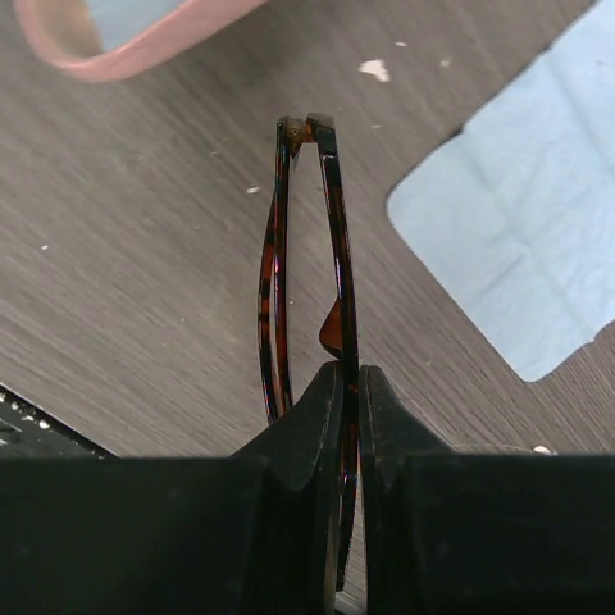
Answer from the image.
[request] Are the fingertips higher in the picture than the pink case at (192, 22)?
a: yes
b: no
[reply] b: no
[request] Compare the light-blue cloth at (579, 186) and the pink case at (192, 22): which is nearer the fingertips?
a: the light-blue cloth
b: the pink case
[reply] b: the pink case
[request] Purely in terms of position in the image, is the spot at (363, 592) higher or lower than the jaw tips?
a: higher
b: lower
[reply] b: lower
